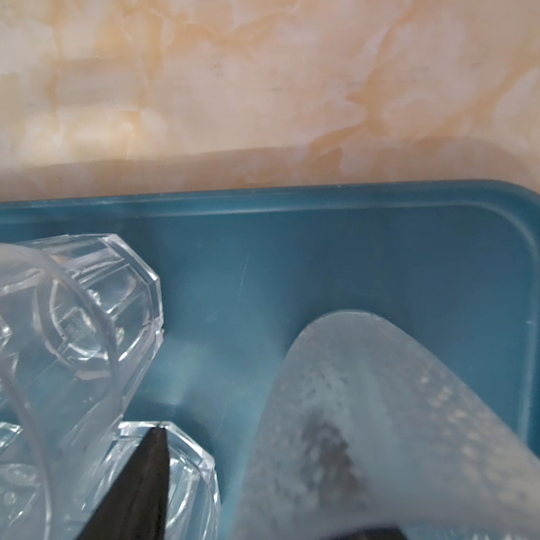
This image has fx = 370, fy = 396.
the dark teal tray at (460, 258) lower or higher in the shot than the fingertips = higher
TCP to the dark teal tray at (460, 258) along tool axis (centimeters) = 6
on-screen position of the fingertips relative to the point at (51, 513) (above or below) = above
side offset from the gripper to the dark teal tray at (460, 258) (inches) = 3 to the right
